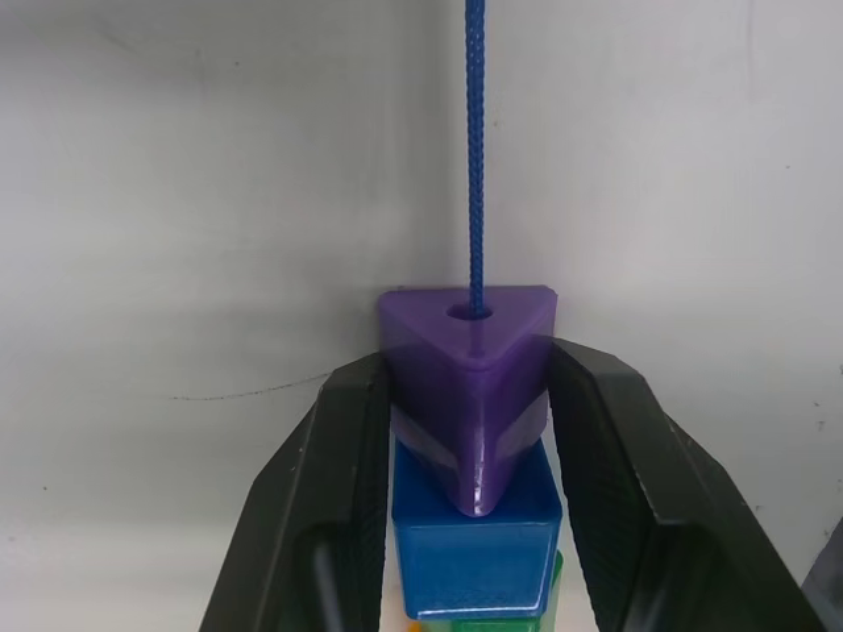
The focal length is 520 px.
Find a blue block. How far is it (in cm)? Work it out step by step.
Pixel: (474, 558)
Edge pixels: (395, 537), (557, 537)
Size in pixels = 557 - 395 = 162 px
True size ≈ 2.8 cm
Distance = focal length · true size / size in pixels = 520 · 2.8 / 162 = 9.0 cm
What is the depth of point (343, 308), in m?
0.10
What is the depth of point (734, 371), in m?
0.11
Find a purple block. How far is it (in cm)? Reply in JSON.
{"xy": [469, 381], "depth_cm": 7.4}
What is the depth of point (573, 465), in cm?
8.2
